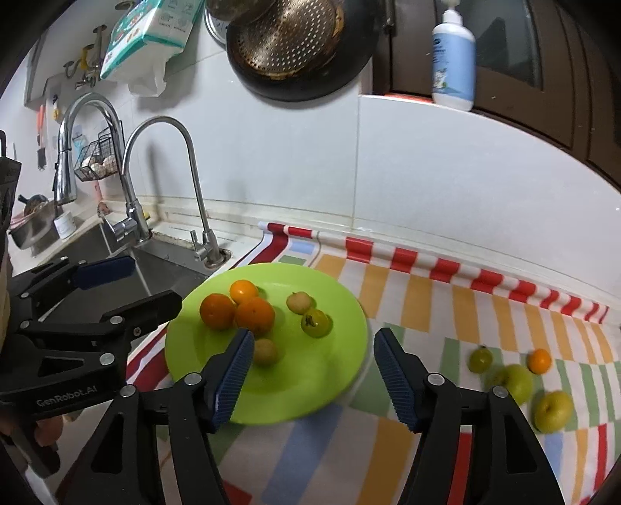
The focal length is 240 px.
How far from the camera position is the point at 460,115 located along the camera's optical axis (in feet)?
0.70

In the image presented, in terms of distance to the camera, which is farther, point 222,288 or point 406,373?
point 222,288

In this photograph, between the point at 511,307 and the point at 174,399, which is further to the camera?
the point at 511,307

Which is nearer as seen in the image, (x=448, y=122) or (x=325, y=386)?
(x=325, y=386)

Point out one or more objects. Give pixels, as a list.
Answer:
- pump bottle (453, 58)

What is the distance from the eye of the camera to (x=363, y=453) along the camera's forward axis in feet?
0.49

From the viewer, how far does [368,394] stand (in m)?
0.20

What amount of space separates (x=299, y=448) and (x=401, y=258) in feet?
0.92

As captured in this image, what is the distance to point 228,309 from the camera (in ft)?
0.79

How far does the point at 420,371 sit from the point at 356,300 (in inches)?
7.58

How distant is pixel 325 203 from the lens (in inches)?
14.38

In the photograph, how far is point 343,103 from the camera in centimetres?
26.6

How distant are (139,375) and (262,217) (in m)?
0.32

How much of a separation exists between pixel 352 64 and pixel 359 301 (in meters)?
0.31

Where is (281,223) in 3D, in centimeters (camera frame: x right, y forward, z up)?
(-5.4, 39.5, 7.4)

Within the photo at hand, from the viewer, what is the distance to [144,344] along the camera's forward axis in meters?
0.23

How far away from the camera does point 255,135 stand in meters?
0.34

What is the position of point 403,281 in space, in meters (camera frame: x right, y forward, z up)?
(0.129, 0.330, -0.020)
